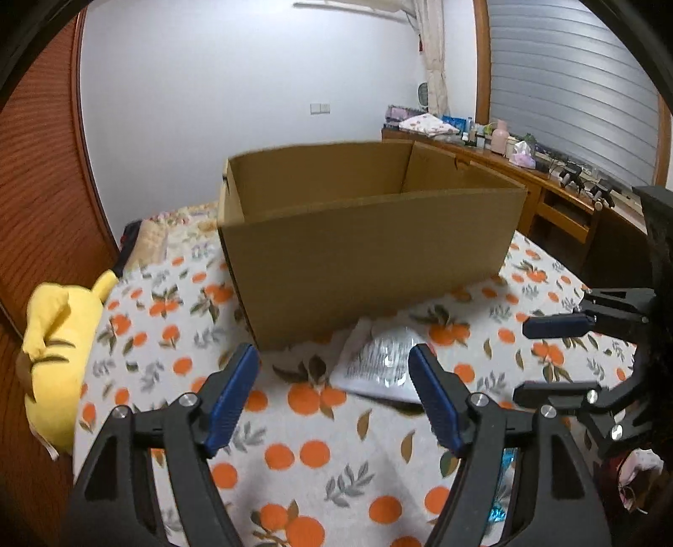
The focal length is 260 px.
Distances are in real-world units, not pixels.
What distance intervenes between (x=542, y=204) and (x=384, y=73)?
5.600 feet

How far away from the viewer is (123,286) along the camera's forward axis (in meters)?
0.280

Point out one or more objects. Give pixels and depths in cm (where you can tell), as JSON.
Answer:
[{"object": "wooden sideboard", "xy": [560, 202]}, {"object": "open cardboard box", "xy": [370, 248], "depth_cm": 18.0}, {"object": "yellow plush toy", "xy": [59, 349]}]

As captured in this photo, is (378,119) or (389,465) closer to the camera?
(389,465)

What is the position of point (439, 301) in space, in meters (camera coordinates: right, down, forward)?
(0.111, 0.023, 0.258)

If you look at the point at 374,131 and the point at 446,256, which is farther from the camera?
the point at 374,131

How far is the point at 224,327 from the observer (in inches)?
9.17

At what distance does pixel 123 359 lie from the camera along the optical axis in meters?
0.190

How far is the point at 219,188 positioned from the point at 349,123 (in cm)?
119.5

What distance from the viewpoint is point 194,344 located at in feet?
0.702

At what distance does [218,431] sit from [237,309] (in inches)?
7.79

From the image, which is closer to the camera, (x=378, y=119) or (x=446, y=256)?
(x=446, y=256)

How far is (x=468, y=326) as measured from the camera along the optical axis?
22.9 centimetres

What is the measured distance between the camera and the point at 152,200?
1.597 m

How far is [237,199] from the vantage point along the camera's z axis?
0.297 meters

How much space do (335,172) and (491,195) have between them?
0.240 m

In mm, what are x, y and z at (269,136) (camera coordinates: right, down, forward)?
(-505, -1100, 1734)

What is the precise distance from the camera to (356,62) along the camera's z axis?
156.3 centimetres
